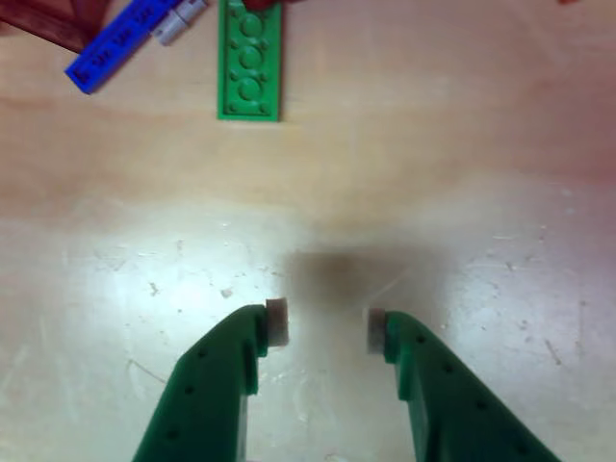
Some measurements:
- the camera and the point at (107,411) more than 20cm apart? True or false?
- false
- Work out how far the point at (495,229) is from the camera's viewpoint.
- The point at (495,229) sits about 13.9cm away.
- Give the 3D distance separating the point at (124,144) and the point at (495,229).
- approx 16.2cm
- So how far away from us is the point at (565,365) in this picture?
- Estimated at 14.0cm.
